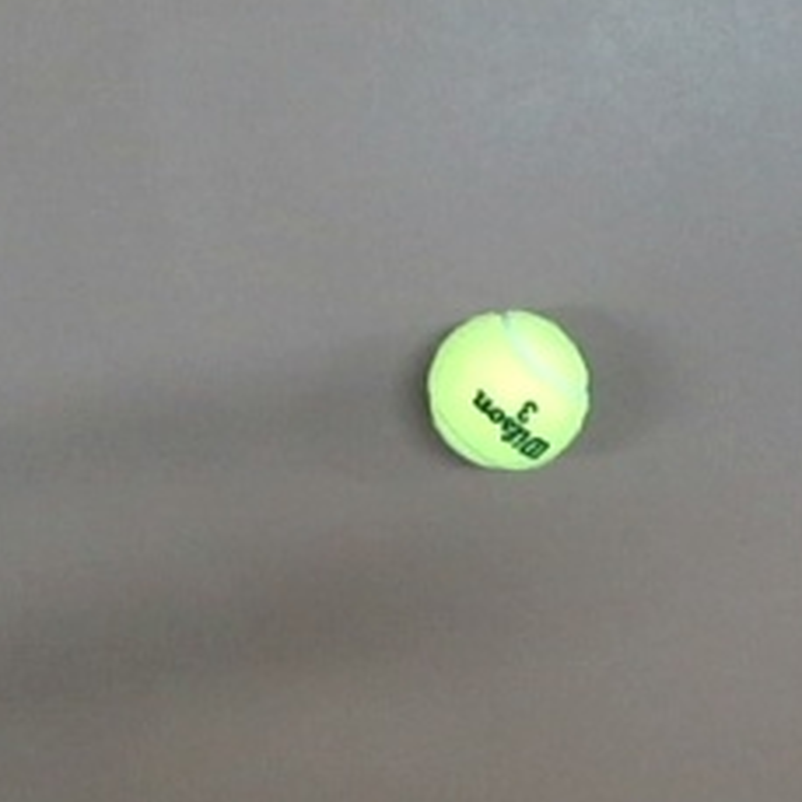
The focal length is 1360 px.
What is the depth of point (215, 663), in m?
0.64
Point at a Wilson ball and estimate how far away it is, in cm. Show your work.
Position in the image: (506, 390)
Endpoints: (425, 392), (590, 392)
Size in the image = 590 - 425 = 165 px
True size ~ 6.9 cm
Depth = focal length * true size / size in the image = 1360 * 6.9 / 165 = 56.9 cm
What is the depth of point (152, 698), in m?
0.65
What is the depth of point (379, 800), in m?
0.65
